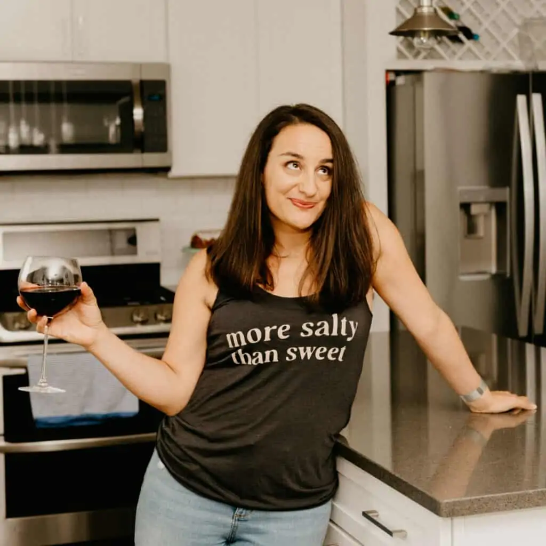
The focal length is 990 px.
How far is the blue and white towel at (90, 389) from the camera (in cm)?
325.2
